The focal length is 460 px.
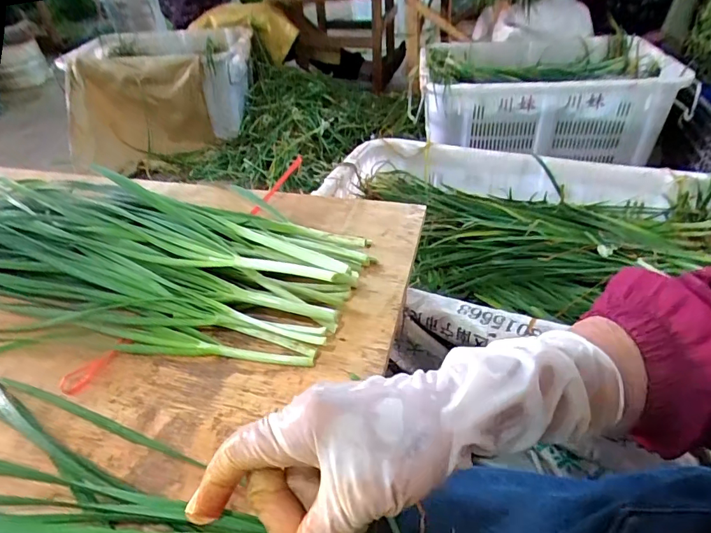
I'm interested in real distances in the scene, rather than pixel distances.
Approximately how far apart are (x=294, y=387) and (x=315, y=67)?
65.24 inches

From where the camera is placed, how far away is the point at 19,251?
1.246 ft

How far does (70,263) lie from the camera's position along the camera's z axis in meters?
0.36

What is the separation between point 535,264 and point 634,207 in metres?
0.24

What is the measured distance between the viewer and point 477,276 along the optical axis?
2.441ft

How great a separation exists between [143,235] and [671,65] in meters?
1.21

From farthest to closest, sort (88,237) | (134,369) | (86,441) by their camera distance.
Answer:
(88,237) → (134,369) → (86,441)

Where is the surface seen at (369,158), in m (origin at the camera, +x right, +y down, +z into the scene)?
(0.027, -0.217, 0.921)

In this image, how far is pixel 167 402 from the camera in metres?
0.30

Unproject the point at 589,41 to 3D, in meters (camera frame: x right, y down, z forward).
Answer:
(0.668, -0.645, 1.328)

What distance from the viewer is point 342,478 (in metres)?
0.19

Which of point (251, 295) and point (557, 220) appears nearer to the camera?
point (251, 295)

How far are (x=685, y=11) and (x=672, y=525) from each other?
154.7cm

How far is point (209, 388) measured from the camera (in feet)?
1.00

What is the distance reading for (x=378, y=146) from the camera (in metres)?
0.93

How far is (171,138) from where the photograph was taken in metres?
1.59

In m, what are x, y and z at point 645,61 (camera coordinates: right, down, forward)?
(0.752, -0.532, 1.210)

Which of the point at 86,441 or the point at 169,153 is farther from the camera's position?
the point at 169,153

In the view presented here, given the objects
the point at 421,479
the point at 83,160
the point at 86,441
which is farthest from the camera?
the point at 83,160

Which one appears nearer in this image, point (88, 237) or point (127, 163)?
point (88, 237)

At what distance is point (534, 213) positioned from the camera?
2.722ft

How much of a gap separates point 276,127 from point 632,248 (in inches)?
46.91

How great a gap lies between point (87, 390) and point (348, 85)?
155.8 centimetres
